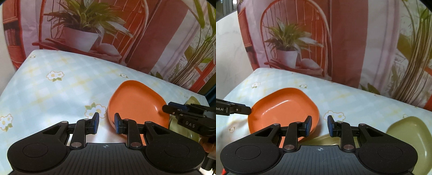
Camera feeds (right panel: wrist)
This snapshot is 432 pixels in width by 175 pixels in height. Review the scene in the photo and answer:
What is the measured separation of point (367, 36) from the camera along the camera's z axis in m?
0.23

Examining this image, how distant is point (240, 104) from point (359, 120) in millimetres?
260

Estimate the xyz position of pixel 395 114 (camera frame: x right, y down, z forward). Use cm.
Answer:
(19.5, 5.2, 20.1)

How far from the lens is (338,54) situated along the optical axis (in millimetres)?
317

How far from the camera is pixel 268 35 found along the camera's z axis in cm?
40.0

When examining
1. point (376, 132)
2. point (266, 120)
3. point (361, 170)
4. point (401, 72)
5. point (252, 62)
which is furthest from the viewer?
point (252, 62)

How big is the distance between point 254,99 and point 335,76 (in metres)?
0.30

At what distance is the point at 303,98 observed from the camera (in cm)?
22.5

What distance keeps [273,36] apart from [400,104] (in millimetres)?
580

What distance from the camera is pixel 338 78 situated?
0.38 metres

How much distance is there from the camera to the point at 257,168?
1.30 inches

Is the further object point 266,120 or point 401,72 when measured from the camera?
point 401,72

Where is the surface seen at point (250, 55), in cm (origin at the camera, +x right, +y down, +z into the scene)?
(-53.8, -30.0, 59.7)

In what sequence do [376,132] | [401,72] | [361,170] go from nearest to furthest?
1. [361,170]
2. [376,132]
3. [401,72]

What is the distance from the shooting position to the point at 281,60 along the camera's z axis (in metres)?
0.46

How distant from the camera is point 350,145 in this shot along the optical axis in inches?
2.23

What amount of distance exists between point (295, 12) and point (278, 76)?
0.841 ft

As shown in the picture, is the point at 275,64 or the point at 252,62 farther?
the point at 252,62

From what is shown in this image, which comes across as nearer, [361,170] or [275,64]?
[361,170]

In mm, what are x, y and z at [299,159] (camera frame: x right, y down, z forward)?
(-11, 36, 46)

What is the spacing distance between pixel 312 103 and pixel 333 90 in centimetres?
11.0

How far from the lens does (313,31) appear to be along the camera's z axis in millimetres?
295

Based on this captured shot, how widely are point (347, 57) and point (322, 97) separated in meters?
0.16
